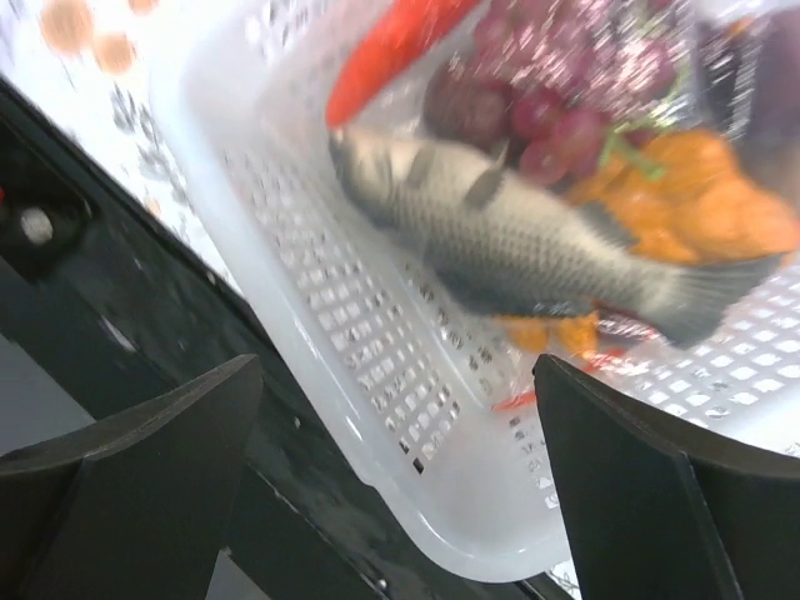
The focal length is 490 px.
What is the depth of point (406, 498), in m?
0.19
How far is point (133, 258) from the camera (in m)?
0.32
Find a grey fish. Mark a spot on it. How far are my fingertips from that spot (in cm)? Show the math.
Where the fingertips would meet: at (395, 368), depth ~ 14.9 cm
Grey fish: at (515, 253), depth ~ 21.2 cm
Ahead = object depth - fingertip depth = 21.2 - 14.9 = 6.3 cm
Right of the fingertips ~ 5.1 cm
Down from the fingertips ~ -4.2 cm
Distance = sqrt(ahead**2 + right**2 + down**2) = sqrt(6.3**2 + 5.1**2 + (-4.2)**2) = 9.1 cm
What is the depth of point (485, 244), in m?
0.21
